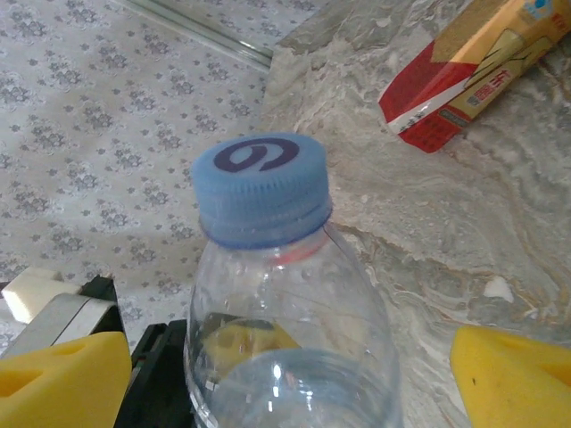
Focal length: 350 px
How far off is the surface at (24, 87) from whoever took this picture? Answer in meters. Format: JSON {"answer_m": 0.572}
Which is the more distant of the surface at (333, 119) and the surface at (464, 141)? Format: JSON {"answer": "surface at (333, 119)"}
How far from the camera would you say the surface at (177, 193) is? Answer in meters. Format: JSON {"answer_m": 0.707}
Could you tell me how far apart the surface at (558, 207) and the surface at (464, 141) really are? Answer in meters. Format: JSON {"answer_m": 0.099}
Depth of the surface at (147, 21) from the viewer? Answer in meters. Format: JSON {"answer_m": 0.664}
